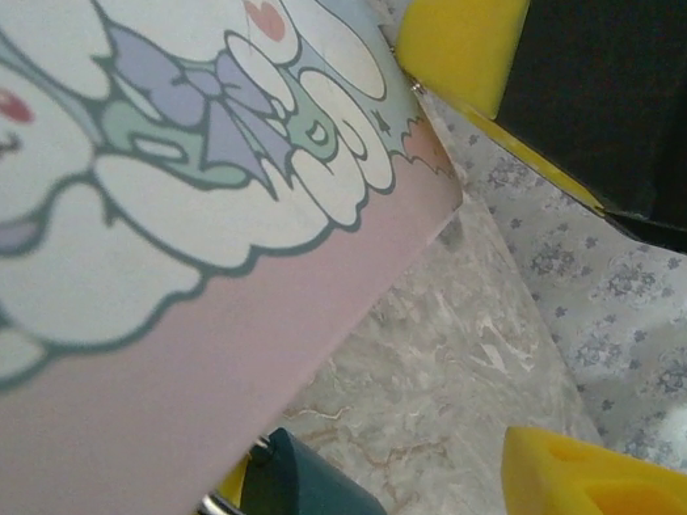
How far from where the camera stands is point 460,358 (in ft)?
0.942

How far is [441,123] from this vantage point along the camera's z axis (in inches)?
24.85

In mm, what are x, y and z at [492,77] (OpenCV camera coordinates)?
(29, -35, 99)

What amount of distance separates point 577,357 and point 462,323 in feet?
1.106

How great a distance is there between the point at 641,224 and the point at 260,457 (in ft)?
0.278

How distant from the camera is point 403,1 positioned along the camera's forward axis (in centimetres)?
66.3

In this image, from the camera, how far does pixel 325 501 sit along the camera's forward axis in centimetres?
7.6

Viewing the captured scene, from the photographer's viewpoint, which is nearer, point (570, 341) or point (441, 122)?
point (570, 341)

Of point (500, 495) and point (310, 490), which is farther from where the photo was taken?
point (500, 495)

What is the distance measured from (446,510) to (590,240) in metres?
0.456

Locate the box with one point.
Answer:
[151, 205]

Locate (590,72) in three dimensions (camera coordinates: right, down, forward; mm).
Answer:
(45, -34, 90)

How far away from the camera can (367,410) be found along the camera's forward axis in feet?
0.611

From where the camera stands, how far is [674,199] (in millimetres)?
89

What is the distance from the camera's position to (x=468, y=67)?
0.338 feet

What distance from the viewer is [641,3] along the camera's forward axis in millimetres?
85

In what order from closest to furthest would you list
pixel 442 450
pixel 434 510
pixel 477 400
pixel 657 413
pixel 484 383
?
pixel 434 510, pixel 442 450, pixel 477 400, pixel 484 383, pixel 657 413

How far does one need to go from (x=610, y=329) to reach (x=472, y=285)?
11.33 inches
